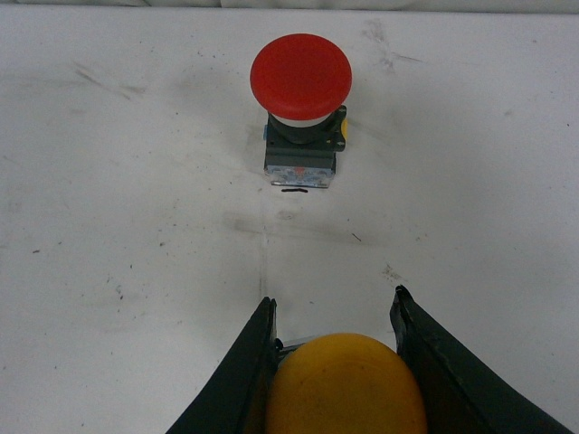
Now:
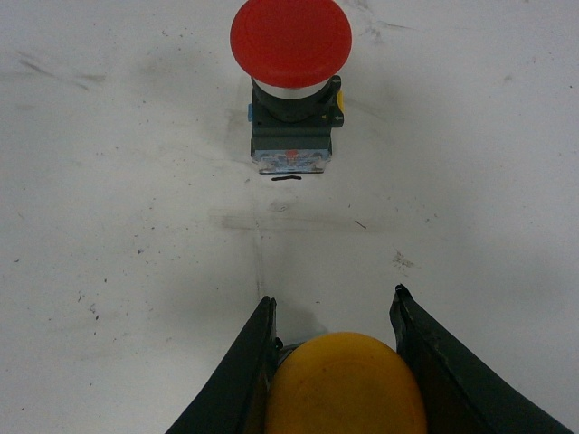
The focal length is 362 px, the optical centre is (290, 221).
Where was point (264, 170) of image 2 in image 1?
[275, 182]
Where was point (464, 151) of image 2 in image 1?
[459, 178]
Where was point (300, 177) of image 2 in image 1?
[307, 190]
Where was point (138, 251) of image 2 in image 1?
[161, 244]
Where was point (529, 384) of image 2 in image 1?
hidden
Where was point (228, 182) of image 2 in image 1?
[243, 190]
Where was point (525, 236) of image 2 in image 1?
[507, 260]
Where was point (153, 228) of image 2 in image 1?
[175, 225]
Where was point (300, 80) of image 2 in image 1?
[304, 114]
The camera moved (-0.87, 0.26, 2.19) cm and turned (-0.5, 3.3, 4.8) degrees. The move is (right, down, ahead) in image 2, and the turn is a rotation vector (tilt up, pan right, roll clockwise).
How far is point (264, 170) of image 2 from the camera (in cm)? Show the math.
Same point in image 1: (275, 182)
Lens distortion: small
Without the rotation = (275, 182) rotated by (0.5, -3.3, -4.8) degrees = (251, 181)
Parallax in x = 251 - 264 = -13 px
Pixels from centre = 251 - 290 = -39 px
Depth = (focal length * move right - pixels from centre * move ahead) / parallax = (362 * (-0.87) - (-39) * 2.19) / (-13) = (-314.94 - (-85.41)) / (-13) = -229.53 / (-13) = 17.7 cm
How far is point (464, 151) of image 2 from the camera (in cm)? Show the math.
Same point in image 1: (459, 178)
Lens distortion: small
Without the rotation = (459, 178) rotated by (0.5, -3.3, -4.8) degrees = (430, 163)
Parallax in x = 430 - 464 = -34 px
Pixels from centre = 430 - 290 = 140 px
Depth = (focal length * move right - pixels from centre * move ahead) / parallax = (362 * (-0.87) - 140 * 2.19) / (-34) = (-314.94 - 306.6) / (-34) = -621.54 / (-34) = 18.3 cm
